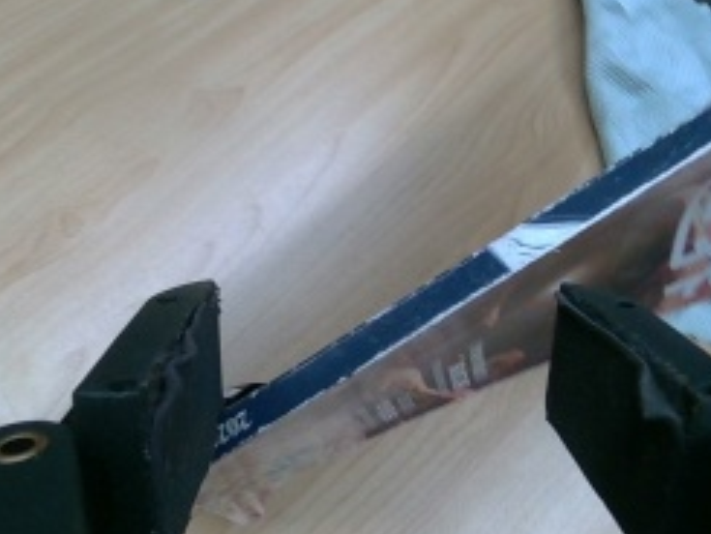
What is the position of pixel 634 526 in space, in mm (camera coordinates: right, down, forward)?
(35, 33, 80)

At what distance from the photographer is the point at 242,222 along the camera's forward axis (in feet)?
1.11

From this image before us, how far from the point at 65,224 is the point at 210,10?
163mm

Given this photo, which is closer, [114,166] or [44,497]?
[44,497]

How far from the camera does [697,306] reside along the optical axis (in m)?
0.36

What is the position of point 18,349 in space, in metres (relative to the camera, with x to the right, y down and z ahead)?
(-0.164, 0.040, 0.295)

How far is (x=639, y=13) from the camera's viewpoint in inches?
16.99

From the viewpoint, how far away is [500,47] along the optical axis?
16.34 inches

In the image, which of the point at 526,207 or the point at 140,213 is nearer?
the point at 140,213

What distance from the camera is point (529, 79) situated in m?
0.41

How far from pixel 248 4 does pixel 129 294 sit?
7.87 inches

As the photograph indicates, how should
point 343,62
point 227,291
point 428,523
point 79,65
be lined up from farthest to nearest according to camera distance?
point 343,62 > point 79,65 > point 227,291 > point 428,523

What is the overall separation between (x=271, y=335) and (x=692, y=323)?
237mm

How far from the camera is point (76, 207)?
0.33 metres

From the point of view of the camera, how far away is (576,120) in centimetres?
40.5

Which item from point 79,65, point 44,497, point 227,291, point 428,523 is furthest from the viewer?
point 79,65

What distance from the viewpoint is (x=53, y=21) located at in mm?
365

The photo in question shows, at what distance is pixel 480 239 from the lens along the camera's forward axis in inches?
14.23

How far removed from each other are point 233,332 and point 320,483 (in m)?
0.09

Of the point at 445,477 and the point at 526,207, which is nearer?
the point at 445,477

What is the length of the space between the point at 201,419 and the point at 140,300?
241 mm

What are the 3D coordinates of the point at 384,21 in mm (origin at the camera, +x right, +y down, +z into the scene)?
(18, -155, 406)

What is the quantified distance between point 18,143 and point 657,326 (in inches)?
13.43
